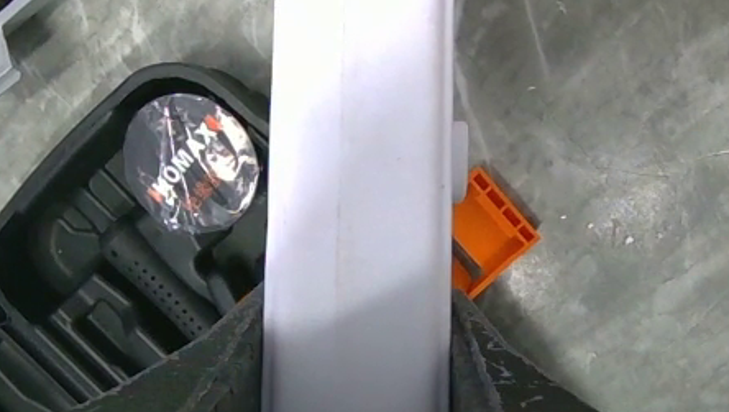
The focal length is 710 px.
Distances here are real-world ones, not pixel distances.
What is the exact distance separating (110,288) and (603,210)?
0.658 ft

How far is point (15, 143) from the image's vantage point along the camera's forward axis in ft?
1.018

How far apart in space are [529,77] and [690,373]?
0.438 ft

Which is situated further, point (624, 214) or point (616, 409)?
point (616, 409)

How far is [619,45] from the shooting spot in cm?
24.2

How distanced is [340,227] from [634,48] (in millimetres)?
171

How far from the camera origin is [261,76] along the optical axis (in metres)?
0.275

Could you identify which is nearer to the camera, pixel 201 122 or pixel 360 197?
pixel 360 197

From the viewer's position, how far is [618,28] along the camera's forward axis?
0.240m

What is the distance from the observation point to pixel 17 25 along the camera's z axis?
0.280 meters

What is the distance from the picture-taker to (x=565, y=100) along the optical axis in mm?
252

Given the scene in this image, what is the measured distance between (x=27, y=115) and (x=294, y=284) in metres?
0.238

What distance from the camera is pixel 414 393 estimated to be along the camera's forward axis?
0.359ft

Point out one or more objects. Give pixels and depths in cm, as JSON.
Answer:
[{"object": "long white power strip", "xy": [360, 63], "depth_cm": 11.4}]

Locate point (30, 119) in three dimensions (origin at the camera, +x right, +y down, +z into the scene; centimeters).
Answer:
(-14.0, -3.7, 30.5)

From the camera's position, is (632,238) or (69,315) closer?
(632,238)

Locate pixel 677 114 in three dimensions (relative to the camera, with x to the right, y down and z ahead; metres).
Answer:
(0.110, -0.032, 0.244)

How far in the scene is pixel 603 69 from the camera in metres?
0.245
